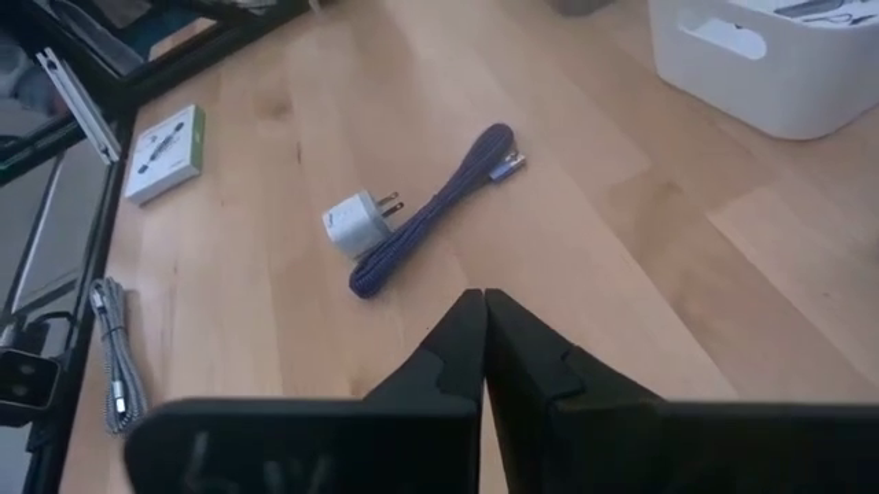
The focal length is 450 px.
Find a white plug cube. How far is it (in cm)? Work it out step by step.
Position in the image: (355, 222)
Edges: (349, 196), (381, 241)
Apparent size = sqrt((381 - 349)^2 + (241 - 196)^2) = 55 px
Physical size ≈ 3.9 cm
Depth = focal length * physical size / apparent size = 450 * 3.9 / 55 = 31.9 cm
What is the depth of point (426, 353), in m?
0.071
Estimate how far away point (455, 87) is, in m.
0.400
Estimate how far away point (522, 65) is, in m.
0.384
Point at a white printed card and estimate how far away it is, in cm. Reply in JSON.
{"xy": [169, 148], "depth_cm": 48.5}
